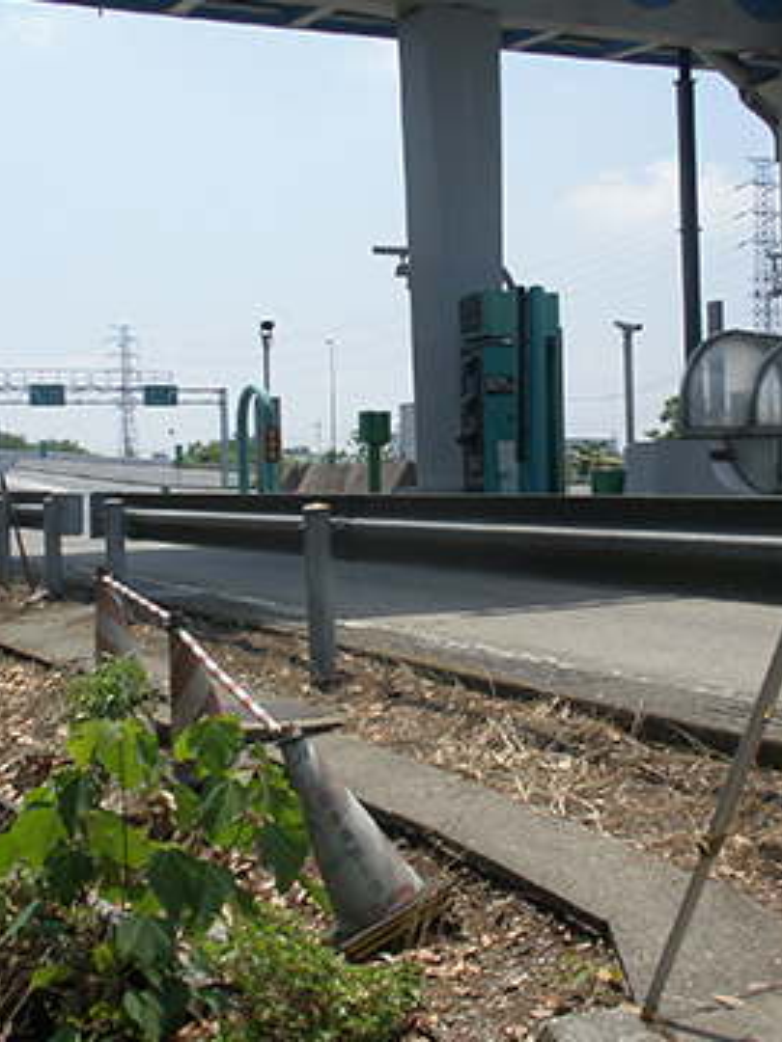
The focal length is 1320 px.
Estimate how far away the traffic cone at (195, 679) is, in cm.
441.0
